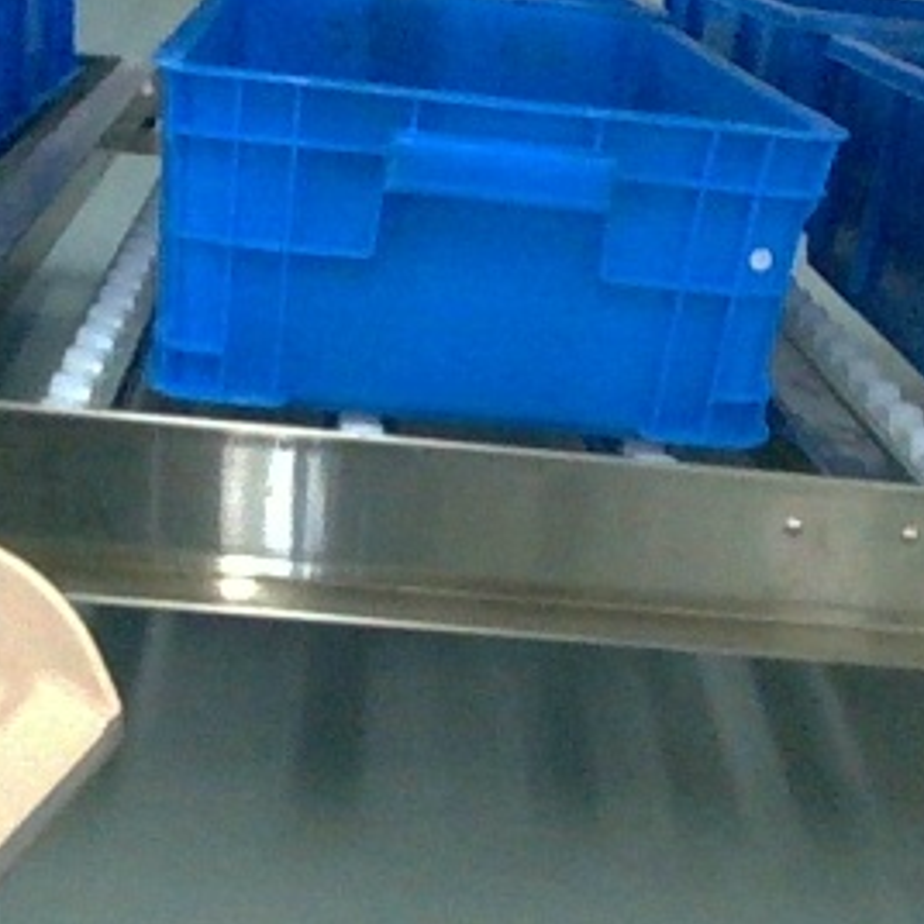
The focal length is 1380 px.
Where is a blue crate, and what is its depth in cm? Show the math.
Pixel: (456, 205)
Endpoints: (163, 180), (798, 237)
Size in pixels = √((798 − 163)² + (237 − 180)²) = 638 px
True size ≈ 29.4 cm
Distance = focal length × true size / size in pixels = 1380 × 29.4 / 638 = 63.6 cm
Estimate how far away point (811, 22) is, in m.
1.032
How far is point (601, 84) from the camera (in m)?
1.043
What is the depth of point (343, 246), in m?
0.651
